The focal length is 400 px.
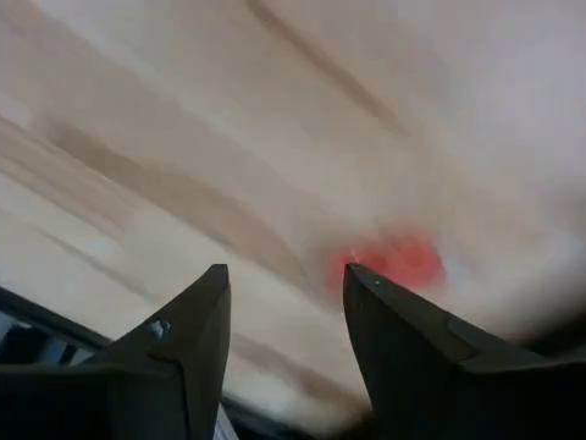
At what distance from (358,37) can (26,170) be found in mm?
140

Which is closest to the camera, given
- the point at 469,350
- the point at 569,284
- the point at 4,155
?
the point at 469,350

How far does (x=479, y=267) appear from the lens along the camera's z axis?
173 mm

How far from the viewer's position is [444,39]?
0.398ft

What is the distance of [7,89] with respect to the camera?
0.444 feet

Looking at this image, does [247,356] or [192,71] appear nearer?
[192,71]

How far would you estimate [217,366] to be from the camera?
8.2 centimetres

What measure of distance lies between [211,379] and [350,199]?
0.318 feet

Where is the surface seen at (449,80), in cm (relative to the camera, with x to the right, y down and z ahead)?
(4.9, -4.4, 12.8)

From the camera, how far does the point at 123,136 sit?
0.145 m

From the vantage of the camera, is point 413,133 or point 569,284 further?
point 569,284

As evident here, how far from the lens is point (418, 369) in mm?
72

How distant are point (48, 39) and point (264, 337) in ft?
0.541

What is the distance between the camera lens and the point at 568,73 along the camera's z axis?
126 millimetres

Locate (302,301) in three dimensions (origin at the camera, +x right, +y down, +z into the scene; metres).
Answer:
(0.004, 0.039, 0.193)

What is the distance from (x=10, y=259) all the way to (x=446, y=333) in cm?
20.6

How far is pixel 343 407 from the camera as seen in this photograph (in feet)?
0.815

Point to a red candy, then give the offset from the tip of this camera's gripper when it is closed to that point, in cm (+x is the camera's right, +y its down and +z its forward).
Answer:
(397, 262), offset (4.3, 0.0, 6.4)
